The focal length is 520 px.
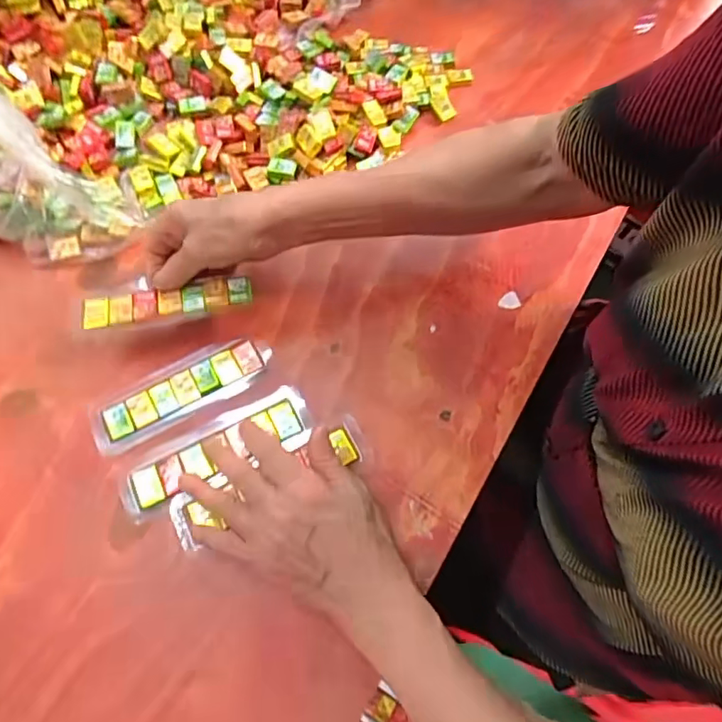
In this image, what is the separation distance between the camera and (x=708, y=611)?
0.24 meters

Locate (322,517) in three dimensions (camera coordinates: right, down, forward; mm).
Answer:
(-22, 93, 309)

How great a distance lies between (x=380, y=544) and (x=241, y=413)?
14.1 cm

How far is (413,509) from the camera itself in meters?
0.36

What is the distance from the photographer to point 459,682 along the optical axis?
28.2cm

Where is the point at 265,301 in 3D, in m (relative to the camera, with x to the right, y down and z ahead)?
(-0.078, -0.048, 0.425)

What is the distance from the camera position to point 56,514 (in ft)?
1.18

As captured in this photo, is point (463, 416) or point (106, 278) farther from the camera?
point (106, 278)

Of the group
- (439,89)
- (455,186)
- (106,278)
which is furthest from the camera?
(439,89)

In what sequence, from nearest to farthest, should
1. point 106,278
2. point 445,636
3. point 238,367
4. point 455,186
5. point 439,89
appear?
point 445,636, point 455,186, point 238,367, point 106,278, point 439,89

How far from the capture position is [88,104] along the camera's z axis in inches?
19.91

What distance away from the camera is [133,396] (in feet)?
1.27

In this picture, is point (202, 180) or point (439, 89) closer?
point (202, 180)

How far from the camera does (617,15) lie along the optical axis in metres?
0.60

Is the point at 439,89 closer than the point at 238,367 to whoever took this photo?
No

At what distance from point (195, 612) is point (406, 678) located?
0.461 feet

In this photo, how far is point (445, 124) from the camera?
1.697 feet

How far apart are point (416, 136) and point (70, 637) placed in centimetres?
49.3

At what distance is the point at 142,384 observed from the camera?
0.39 m

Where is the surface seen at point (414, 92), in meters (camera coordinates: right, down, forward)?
(0.054, -0.271, 0.527)

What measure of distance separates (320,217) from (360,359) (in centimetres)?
11.4

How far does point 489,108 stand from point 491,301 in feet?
0.76

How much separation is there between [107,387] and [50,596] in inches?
5.73
